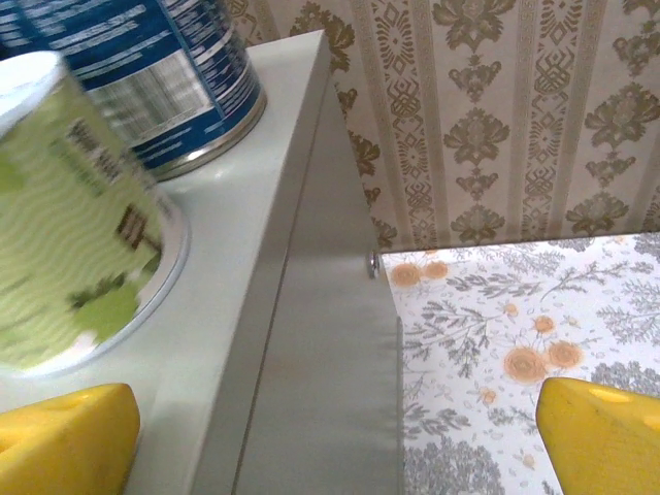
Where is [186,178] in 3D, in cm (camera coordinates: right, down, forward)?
(-6.2, -2.9, 17.1)

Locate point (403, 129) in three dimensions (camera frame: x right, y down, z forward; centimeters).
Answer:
(7.8, -13.0, 44.5)

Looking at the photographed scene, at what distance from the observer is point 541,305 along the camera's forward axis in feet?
1.515

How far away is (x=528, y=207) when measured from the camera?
0.506 metres

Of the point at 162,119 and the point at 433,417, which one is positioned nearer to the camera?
the point at 162,119

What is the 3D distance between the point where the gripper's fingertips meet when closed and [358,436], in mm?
143

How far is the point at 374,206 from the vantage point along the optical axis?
53.5cm

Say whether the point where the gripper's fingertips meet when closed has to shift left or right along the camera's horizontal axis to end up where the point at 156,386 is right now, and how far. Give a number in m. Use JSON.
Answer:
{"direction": "left", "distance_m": 0.048}

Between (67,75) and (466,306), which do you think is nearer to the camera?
(67,75)

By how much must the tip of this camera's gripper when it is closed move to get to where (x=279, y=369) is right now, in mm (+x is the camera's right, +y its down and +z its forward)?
(-18, 4, 37)

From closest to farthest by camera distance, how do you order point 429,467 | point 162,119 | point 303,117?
point 162,119 < point 303,117 < point 429,467

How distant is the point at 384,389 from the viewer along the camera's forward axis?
1.045ft

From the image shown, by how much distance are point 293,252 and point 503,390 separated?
0.353 meters

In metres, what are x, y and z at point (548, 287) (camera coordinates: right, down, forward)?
(0.256, 0.048, 0.475)

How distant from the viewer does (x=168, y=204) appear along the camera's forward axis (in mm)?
136

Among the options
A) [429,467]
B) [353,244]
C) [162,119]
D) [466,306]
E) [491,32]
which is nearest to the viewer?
[162,119]

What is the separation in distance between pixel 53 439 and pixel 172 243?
0.071 meters

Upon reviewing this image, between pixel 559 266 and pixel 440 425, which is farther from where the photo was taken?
pixel 559 266

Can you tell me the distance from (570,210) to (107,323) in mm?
534

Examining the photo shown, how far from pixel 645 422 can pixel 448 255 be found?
1.607 ft

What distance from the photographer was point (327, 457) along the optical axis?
0.534ft

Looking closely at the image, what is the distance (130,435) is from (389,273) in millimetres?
477

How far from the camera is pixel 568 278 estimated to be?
476 mm

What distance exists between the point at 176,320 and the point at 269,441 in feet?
0.148

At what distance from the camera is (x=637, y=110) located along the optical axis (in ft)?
1.302

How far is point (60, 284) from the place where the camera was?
0.101 m

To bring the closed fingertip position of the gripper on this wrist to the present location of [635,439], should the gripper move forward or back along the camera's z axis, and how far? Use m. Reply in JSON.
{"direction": "back", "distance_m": 0.029}
